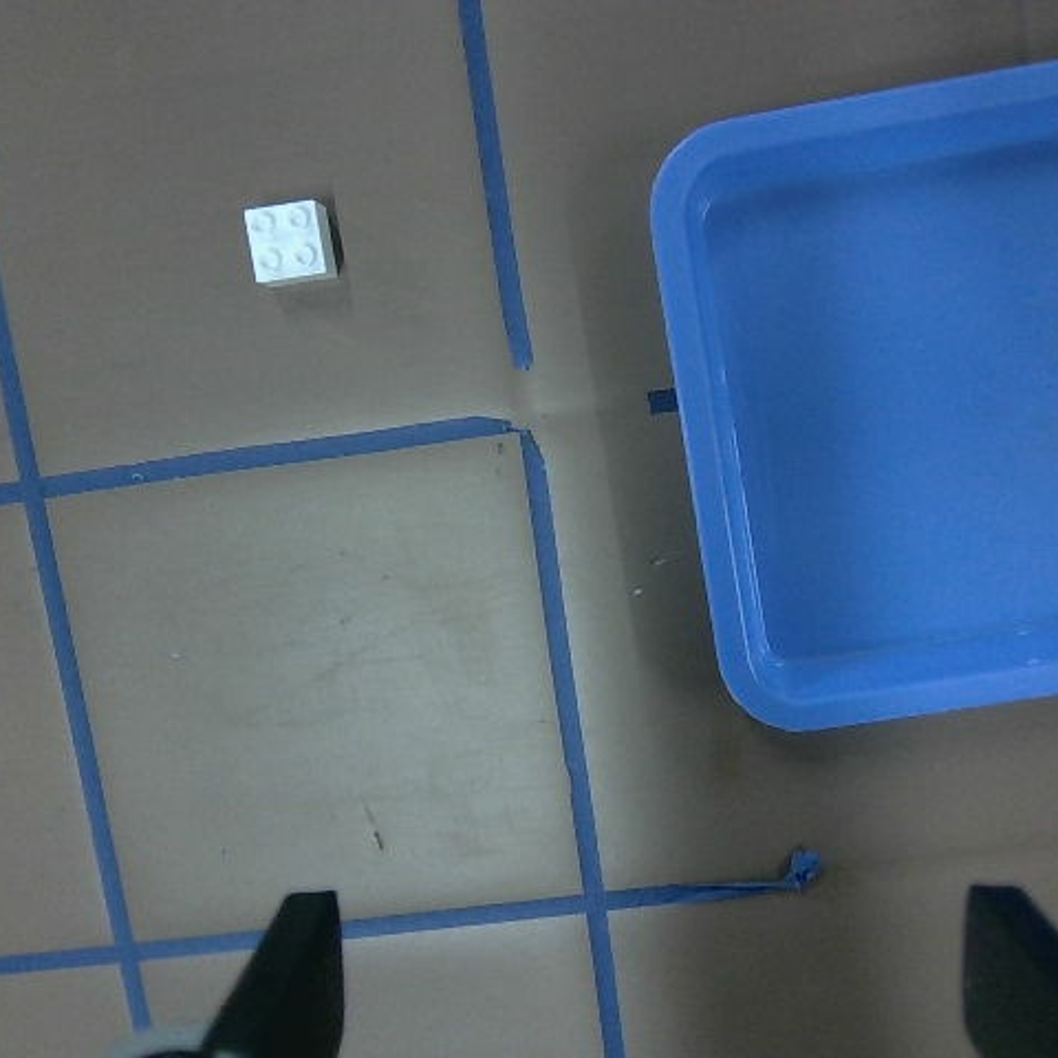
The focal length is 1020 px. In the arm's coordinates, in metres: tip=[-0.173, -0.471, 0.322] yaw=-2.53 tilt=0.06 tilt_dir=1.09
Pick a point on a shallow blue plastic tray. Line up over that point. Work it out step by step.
Shallow blue plastic tray: pixel (973, 307)
Where the gripper would land: (643, 562)
Error right in the image: about 0.148 m
Error up in the image: about 0.116 m
Image right, in the arm's axes = (cos(yaw), sin(yaw)) = (cos(-2.53), sin(-2.53)) = (-0.819, -0.574)
Image up, in the arm's axes = (-sin(yaw), cos(yaw)) = (0.574, -0.819)
Move = error right * image right + error up * image up = 0.148 * (-0.819, -0.574) + 0.116 * (0.574, -0.819) = (-0.055, -0.180) m
Goal = tip + move = (-0.173, -0.471) + (-0.055, -0.180) = (-0.228, -0.651) m
Length of the move = sqrt((-0.055)^2 + (-0.180)^2) = 0.188 m
Lined up before moving (within 0.02 m)? 0.188 >= 0.02, so no
